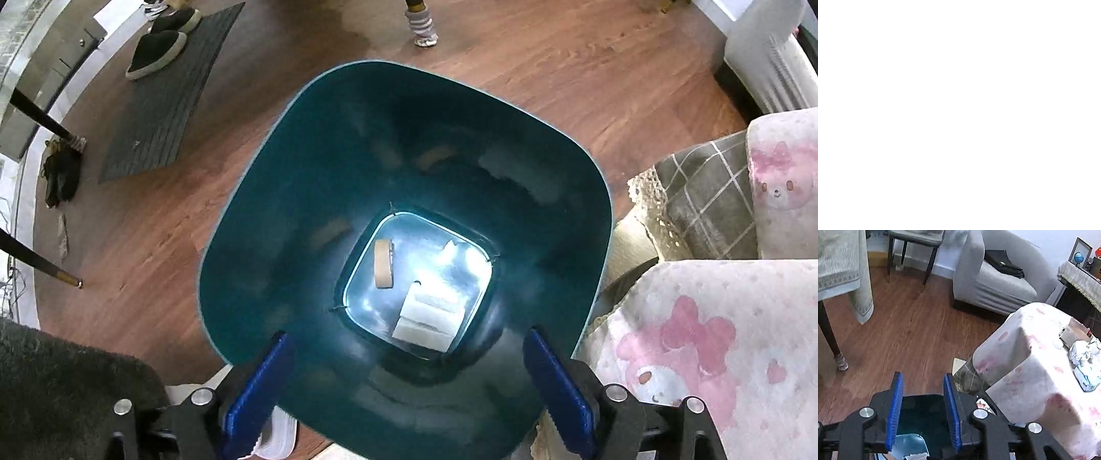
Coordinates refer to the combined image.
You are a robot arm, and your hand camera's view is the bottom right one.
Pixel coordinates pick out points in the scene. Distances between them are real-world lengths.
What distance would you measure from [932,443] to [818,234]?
691 mm

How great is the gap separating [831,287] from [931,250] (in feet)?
4.939

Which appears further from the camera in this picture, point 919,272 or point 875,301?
point 919,272

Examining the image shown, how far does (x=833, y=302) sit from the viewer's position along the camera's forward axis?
963 mm

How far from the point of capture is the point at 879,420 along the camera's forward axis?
0.247 ft

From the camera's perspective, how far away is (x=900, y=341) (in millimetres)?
947

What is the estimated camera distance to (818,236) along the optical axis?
0.759ft

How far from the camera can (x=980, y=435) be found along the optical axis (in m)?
0.072

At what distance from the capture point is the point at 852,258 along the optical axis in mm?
352

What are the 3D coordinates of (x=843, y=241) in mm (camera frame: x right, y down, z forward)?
(-251, -234, 302)

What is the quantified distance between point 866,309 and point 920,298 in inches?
33.51

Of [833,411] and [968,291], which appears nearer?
[833,411]

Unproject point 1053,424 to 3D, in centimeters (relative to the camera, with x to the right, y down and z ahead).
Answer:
(18.0, 14.6, 28.8)

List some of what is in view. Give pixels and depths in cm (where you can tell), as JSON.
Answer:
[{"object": "grey armchair", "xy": [997, 273], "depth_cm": 121.6}, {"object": "bluish wrapper", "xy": [1087, 377]}, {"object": "pink-patterned table", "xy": [1030, 361], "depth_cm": 32.4}, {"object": "bin", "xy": [919, 418], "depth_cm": 54.2}]

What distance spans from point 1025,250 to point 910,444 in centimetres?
161.4

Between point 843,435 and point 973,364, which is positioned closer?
point 843,435

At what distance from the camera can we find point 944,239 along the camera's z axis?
1543 mm

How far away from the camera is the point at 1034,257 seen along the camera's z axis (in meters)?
1.320
